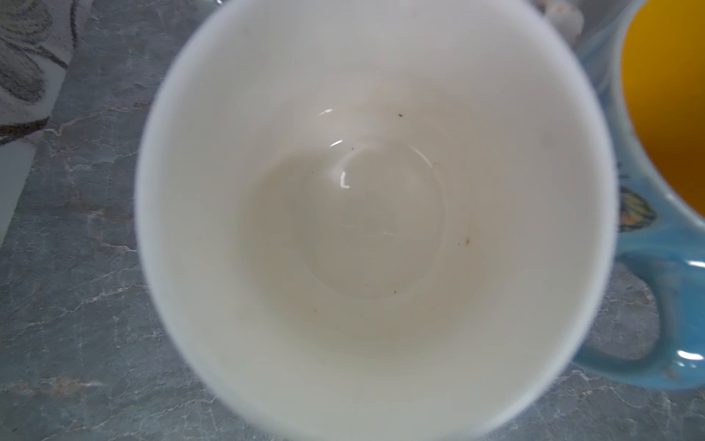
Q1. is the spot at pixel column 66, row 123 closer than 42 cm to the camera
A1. yes

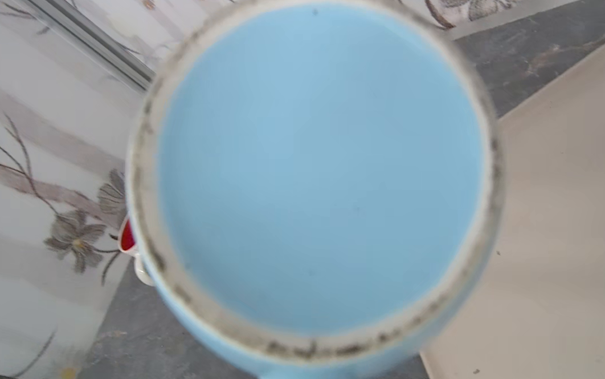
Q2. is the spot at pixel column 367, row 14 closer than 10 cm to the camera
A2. yes

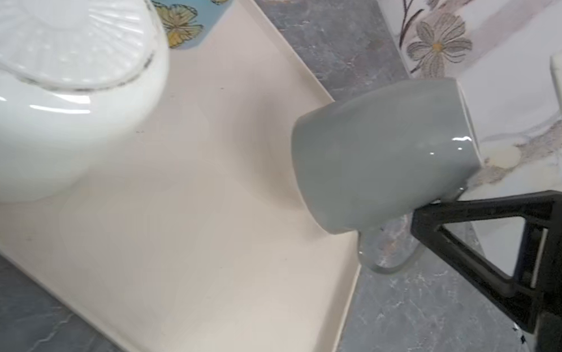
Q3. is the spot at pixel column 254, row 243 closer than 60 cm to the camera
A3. yes

